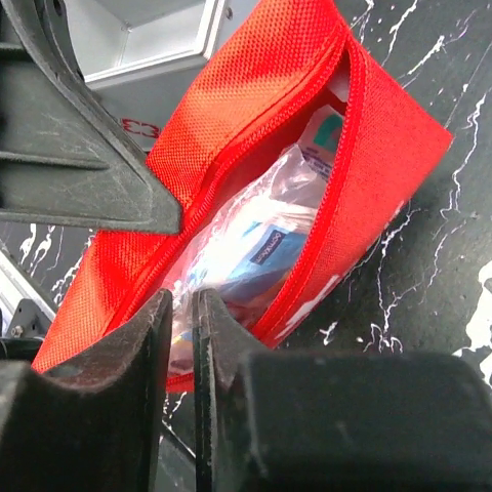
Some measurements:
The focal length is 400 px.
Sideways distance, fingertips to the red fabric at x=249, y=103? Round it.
1 inch to the right.
